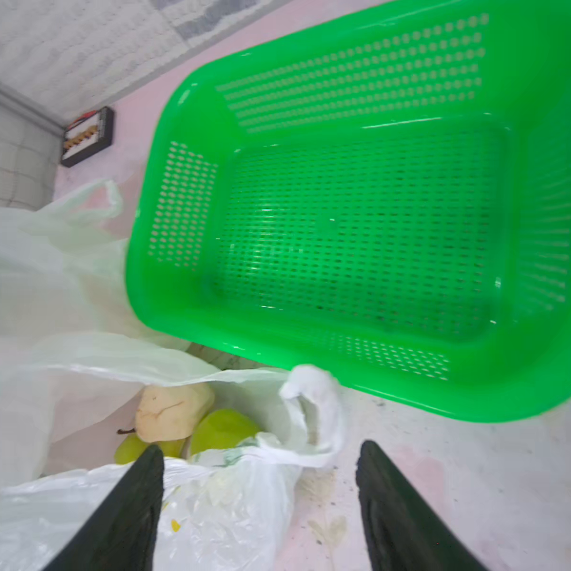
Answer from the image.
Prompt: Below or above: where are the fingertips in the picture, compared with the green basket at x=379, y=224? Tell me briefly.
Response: The fingertips appear below the green basket at x=379, y=224 in the picture.

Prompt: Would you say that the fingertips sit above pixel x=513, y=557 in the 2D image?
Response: Yes.

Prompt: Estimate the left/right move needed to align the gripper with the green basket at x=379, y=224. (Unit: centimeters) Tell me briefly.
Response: 11.6cm right, approximately.

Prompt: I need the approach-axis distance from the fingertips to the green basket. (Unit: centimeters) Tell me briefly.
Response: About 23.6cm along the axis.

